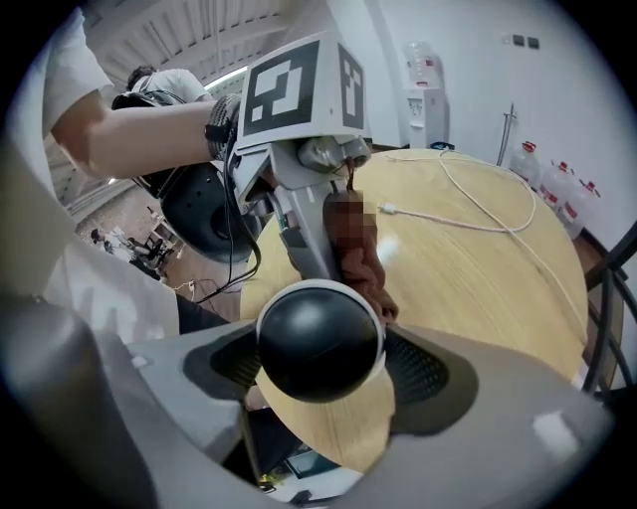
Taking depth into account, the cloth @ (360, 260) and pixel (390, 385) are 11.4 centimeters apart.
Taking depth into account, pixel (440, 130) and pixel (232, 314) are 262.8 centimeters apart.
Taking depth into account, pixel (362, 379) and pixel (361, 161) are 16.1 centimeters apart.
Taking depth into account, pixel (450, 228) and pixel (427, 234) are 3.5 centimeters apart.
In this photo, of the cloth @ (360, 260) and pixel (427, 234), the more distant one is pixel (427, 234).
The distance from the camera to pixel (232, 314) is 115.3 centimeters.
